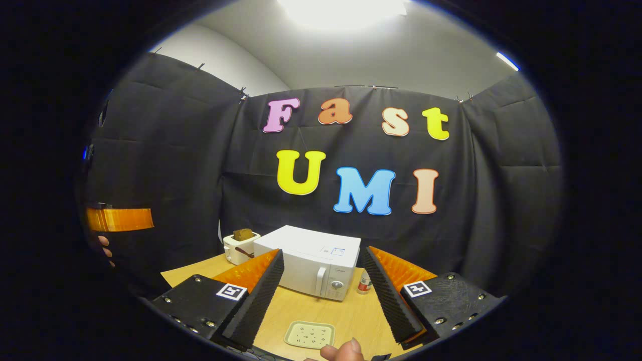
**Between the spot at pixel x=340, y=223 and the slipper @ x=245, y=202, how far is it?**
I can't tell, because I don't see any slipper.

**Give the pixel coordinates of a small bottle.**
x=364, y=282

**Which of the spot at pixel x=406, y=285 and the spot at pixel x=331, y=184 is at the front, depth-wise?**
The spot at pixel x=406, y=285.

